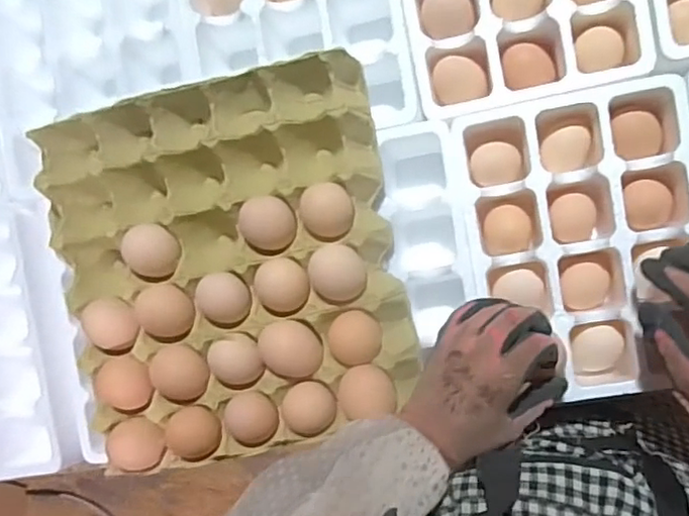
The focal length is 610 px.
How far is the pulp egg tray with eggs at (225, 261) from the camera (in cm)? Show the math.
Edges: (189, 84), (274, 447)
Physical span ≈ 30.1 cm
Apparent span = sqrt((274 - 189)^2 + (447 - 84)^2) = 373 px
Distance from the camera = focal length * physical span / apparent span = 610 * 30.1 / 373 = 49.2 cm
